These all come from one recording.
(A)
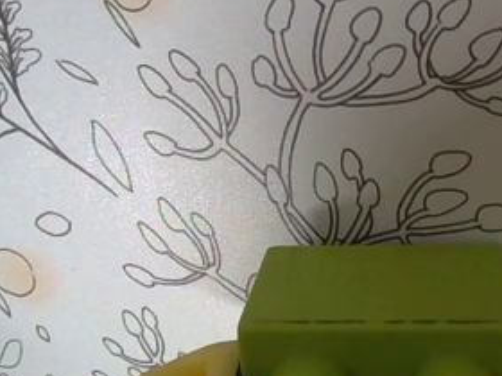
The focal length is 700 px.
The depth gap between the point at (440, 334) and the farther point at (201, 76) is 2.2 centimetres.
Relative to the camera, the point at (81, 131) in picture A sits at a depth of 10.9 centimetres.
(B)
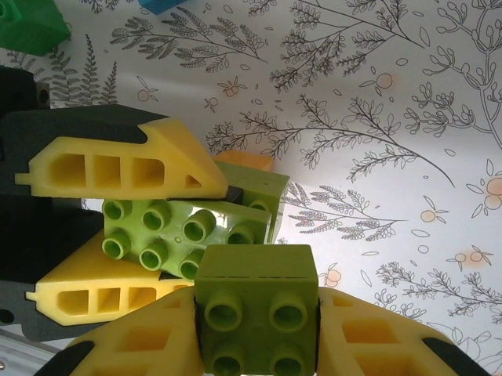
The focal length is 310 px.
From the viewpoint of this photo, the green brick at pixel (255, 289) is 7.6 centimetres away.
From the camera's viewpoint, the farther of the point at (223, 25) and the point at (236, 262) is the point at (223, 25).
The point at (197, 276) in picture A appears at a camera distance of 11.1 centimetres.
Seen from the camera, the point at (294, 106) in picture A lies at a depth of 9.4 centimetres.
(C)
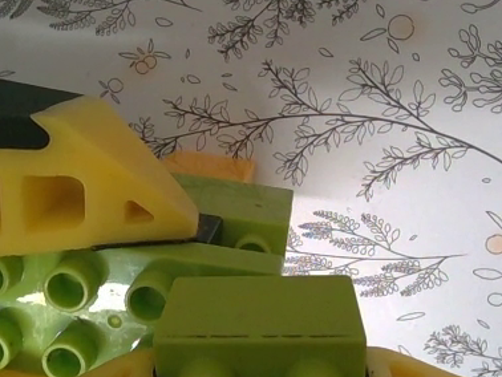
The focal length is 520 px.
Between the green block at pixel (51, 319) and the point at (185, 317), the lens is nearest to the point at (185, 317).
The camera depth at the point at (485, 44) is 18.2 centimetres.
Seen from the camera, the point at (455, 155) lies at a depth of 19.2 centimetres.
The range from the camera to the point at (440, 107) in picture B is 18.0 centimetres.
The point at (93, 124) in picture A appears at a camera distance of 10.7 centimetres.
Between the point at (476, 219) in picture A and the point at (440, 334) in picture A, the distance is 2.1 centimetres.
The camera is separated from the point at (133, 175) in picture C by 9.8 centimetres.
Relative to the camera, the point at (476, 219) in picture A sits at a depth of 9.0 centimetres.
